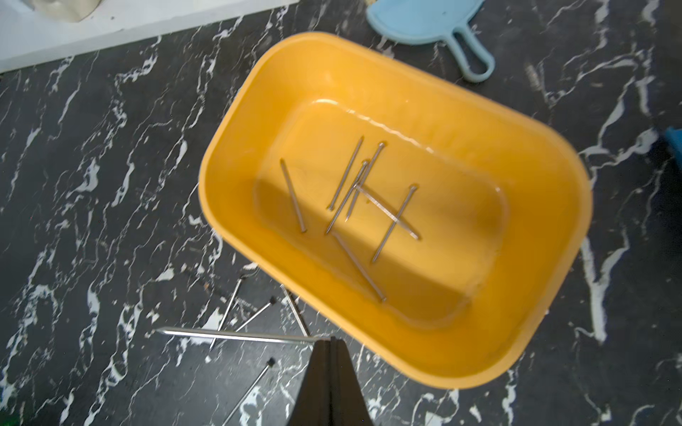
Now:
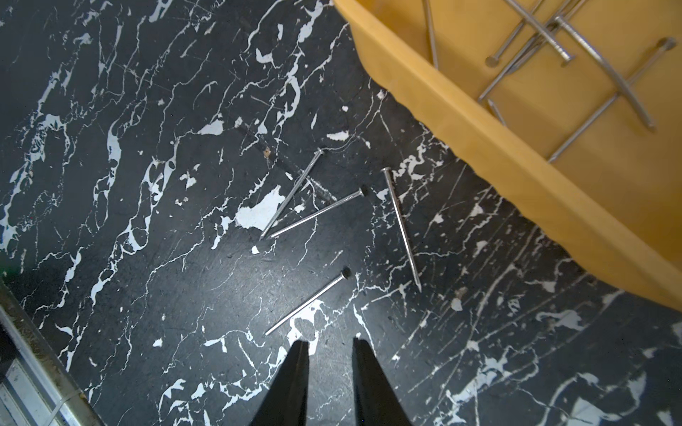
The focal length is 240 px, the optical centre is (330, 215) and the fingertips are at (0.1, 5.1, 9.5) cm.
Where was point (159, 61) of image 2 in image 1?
[122, 232]
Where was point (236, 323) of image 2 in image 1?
[201, 421]
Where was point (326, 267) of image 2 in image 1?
[258, 361]
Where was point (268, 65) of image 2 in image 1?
[198, 225]
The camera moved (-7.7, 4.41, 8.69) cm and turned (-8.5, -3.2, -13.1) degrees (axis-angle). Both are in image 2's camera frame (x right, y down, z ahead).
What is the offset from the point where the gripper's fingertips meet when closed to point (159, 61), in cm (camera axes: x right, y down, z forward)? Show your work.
In image 1: (122, 232)
Lens distortion: small, but non-square pixels can throw off triangulation
Depth: about 20.0 cm
Right of the camera: about -14.3 cm
Down from the camera: about -12.1 cm
Offset = (right, down, depth) - fingertips = (-14.3, -12.1, 20.0) - (0.1, 5.1, 9.5) = (-14.4, -17.2, 10.5) cm
Between the fingers? no
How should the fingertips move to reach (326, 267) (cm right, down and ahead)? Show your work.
In image 1: (258, 361)
Lens distortion: small
Without the rotation = (258, 361) rotated by (8.5, 3.2, 13.1) degrees = (252, 298)
Shift in x = 252 - 326 = -74 px
Pixels from centre = 252 - 330 = -78 px
Depth = (focal length * move right - pixels from centre * move ahead) / shift = (240 * (-7.7) - (-78) * 8.69) / (-74) = (-1848 - (-677.82)) / (-74) = -1170.18 / (-74) = 15.8 cm
Right of the camera: about -0.3 cm
Down from the camera: about 3.2 cm
Offset = (right, down, depth) - fingertips = (-0.3, 3.2, 15.8) - (0.1, 5.1, 9.5) = (-0.4, -1.9, 6.3) cm
Between the fingers? no
